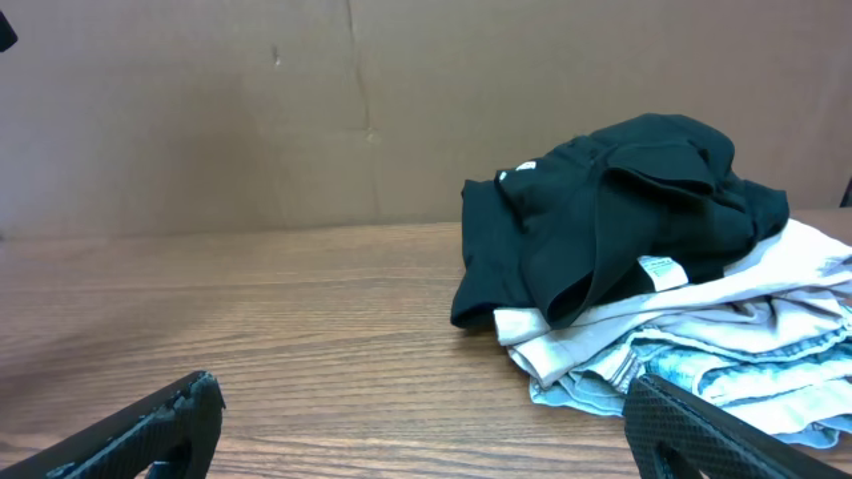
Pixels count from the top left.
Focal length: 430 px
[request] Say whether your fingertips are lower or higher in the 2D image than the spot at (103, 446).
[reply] higher
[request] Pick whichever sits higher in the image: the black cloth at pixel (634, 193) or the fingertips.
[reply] the black cloth at pixel (634, 193)
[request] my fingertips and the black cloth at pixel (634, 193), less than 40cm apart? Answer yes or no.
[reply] yes
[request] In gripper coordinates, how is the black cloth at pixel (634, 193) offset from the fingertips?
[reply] right: 14.4cm, then down: 2.4cm, then forward: 21.1cm
